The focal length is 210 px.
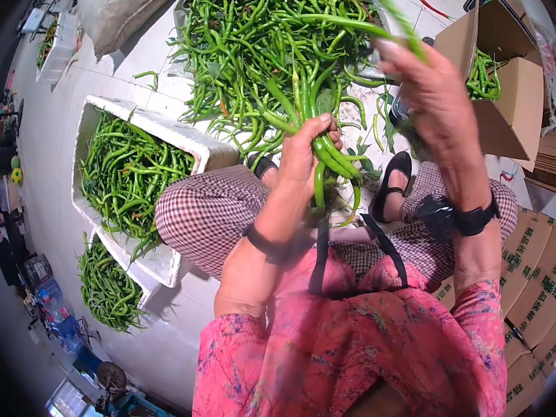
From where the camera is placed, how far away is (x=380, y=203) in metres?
0.603

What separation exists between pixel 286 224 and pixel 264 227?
0.101 feet

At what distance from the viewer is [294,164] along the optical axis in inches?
10.35

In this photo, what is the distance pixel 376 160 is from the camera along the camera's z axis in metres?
0.615

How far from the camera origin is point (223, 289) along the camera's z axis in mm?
311

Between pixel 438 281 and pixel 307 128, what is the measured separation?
404mm

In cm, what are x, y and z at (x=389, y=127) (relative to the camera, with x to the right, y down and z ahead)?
(34.6, -25.0, 56.6)

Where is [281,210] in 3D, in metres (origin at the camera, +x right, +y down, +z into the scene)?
(0.005, 0.002, 0.288)

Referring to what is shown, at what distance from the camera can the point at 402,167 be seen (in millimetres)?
582

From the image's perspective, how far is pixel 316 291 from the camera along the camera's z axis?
336 mm

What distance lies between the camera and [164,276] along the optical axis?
57.7 cm

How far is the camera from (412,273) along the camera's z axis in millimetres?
344

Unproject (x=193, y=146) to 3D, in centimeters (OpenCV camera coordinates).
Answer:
(-18.8, -13.4, 43.2)

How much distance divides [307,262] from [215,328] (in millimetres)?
212

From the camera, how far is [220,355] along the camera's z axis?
211mm

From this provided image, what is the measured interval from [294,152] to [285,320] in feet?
0.734

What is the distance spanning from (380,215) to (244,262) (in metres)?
0.474
